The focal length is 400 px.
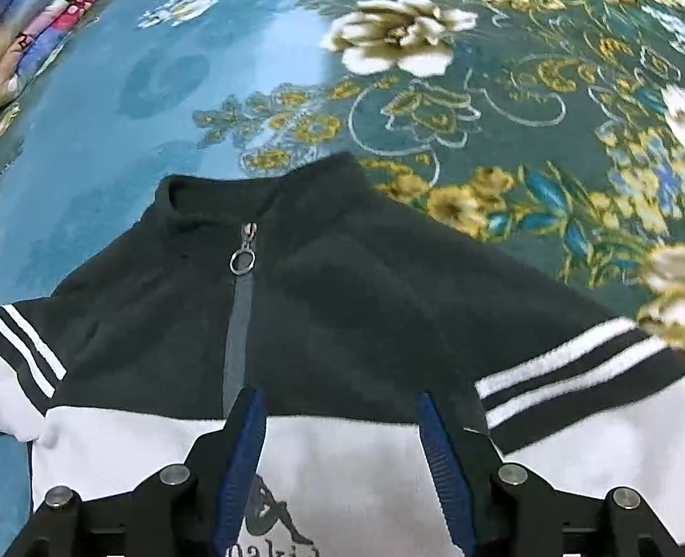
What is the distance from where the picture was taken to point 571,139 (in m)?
0.270

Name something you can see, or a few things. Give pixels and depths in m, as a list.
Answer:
- blue flowered bedspread (472, 109): 0.300 m

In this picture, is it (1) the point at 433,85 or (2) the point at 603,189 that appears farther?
(1) the point at 433,85

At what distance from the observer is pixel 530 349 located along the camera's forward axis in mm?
200

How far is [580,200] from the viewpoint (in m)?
0.249

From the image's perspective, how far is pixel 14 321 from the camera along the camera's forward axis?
28.4cm

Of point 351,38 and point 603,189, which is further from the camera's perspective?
point 351,38

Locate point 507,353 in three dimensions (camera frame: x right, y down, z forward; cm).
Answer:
(9.0, 4.0, 20.3)

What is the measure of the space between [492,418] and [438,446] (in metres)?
0.117

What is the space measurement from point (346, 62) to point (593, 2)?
1.098 feet

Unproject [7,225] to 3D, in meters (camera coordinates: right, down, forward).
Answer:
(-0.457, -0.079, 0.403)

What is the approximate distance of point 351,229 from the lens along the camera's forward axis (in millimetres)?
252

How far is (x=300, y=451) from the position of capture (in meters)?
0.195

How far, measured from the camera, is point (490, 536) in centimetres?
6.1

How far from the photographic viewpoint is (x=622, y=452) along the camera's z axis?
164 mm

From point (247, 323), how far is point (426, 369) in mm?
113

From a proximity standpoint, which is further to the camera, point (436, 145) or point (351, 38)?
point (351, 38)

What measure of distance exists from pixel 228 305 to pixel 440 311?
0.440 feet
